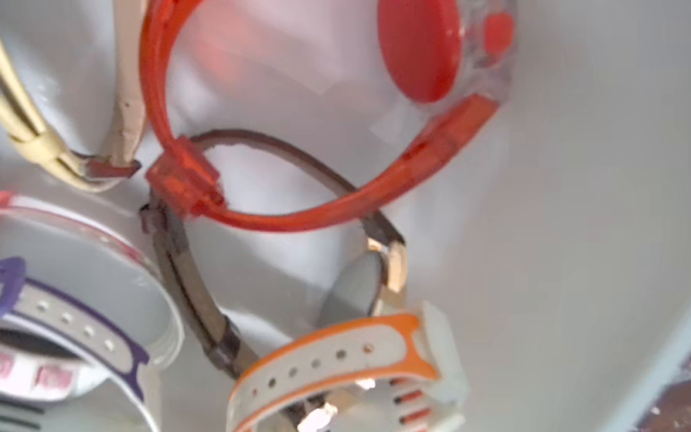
Operator: I need to know which is nearer the camera, the spot at pixel column 252, row 385 or the spot at pixel column 386, row 126.
Robot: Comparing the spot at pixel column 252, row 385 and the spot at pixel column 386, row 126, the smaller distance from the camera belongs to the spot at pixel column 252, row 385.
Operator: Between the spot at pixel column 386, row 126 and the spot at pixel column 225, row 80, how far is it?
Robot: The spot at pixel column 225, row 80 and the spot at pixel column 386, row 126 are 44 mm apart.
Operator: Tell me: the spot at pixel column 506, row 93 or the spot at pixel column 187, row 336, which is nearer the camera?
Robot: Comparing how far the spot at pixel column 506, row 93 and the spot at pixel column 187, row 336 are from the camera, the nearer is the spot at pixel column 506, row 93.
Operator: Give me the depth of the spot at pixel column 405, row 423.
Robot: The distance between the lens and the spot at pixel column 405, row 423 is 116 mm.
Operator: Compute the norm of the vector from the spot at pixel column 187, row 336 to the spot at pixel column 45, row 90.
Robot: The vector from the spot at pixel column 187, row 336 to the spot at pixel column 45, row 90 has a length of 71 mm.
Operator: what depth is the spot at pixel column 225, row 80 at
Robot: Measured from the camera, the spot at pixel column 225, row 80 is 127 mm away.
Operator: I need to know if the spot at pixel column 45, row 90 is closer than 300 mm to the camera. Write 1 for yes and 0 for no.
Robot: 1
Operator: The spot at pixel column 506, row 93 to the spot at pixel column 405, row 423, how far?
Robot: The direct distance between the spot at pixel column 506, row 93 and the spot at pixel column 405, row 423 works out to 66 mm.
